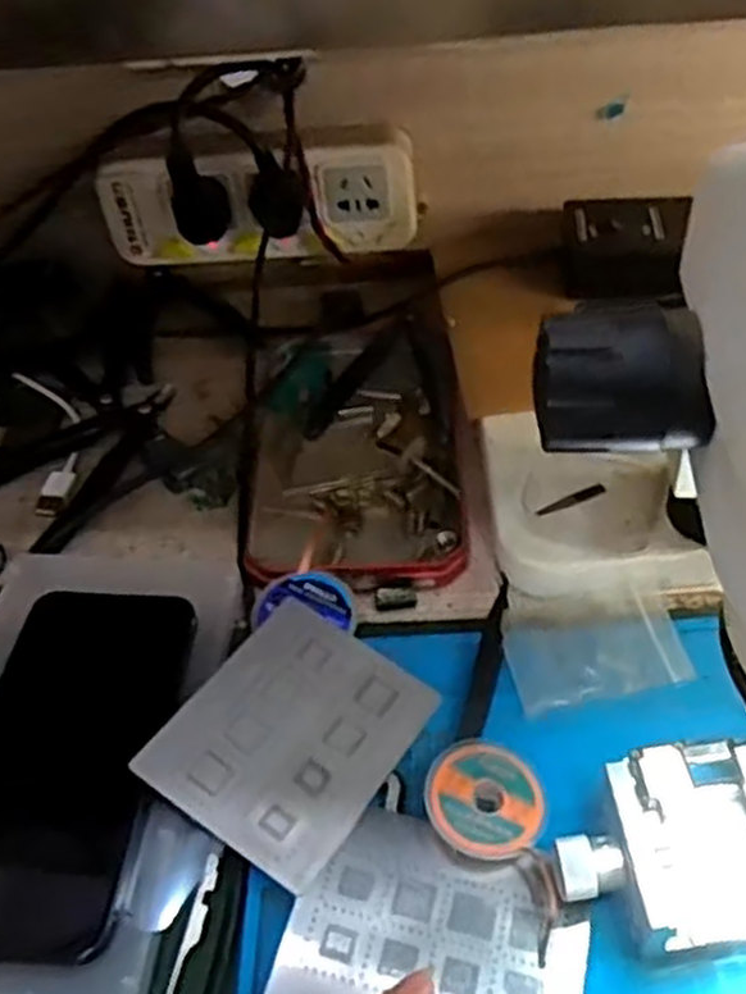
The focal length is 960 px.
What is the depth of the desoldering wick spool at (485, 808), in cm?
35.4
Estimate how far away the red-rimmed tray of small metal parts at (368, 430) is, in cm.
51.9
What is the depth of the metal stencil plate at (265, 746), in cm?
37.3
